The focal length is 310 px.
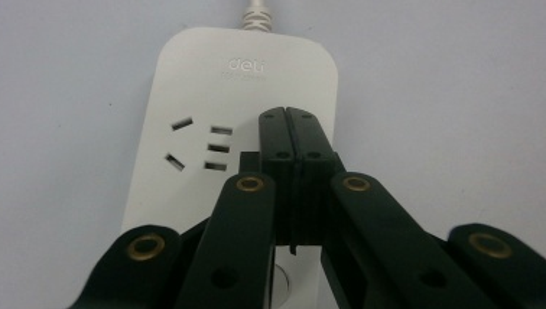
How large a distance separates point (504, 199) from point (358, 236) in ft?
0.365

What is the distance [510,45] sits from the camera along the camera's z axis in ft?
0.493

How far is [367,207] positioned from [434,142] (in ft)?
0.297

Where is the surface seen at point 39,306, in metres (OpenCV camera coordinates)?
(-0.097, 0.063, 0.127)

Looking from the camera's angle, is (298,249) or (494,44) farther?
(494,44)

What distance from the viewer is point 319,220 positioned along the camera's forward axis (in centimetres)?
8.3

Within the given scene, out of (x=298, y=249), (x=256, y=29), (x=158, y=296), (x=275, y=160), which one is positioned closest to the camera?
(x=158, y=296)

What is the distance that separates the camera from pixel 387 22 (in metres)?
0.153

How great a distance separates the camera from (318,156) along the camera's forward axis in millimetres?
82

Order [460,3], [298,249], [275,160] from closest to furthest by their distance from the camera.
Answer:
[275,160]
[298,249]
[460,3]

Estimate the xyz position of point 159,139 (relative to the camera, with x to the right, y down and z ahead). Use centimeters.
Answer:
(-4.1, -0.5, 11.1)

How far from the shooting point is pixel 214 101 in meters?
0.113

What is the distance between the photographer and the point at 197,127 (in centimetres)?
11.1

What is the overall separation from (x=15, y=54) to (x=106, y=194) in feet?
0.286

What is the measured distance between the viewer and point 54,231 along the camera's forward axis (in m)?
0.133

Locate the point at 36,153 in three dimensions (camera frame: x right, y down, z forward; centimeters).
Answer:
(-10.8, 0.0, 13.9)

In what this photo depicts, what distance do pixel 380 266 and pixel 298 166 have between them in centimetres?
3.2

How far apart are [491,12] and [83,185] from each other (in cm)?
20.9

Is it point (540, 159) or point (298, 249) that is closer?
point (298, 249)

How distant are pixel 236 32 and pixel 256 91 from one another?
25mm

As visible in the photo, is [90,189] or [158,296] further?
[90,189]

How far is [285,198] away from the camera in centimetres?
8.1

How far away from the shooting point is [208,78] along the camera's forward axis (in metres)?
0.115
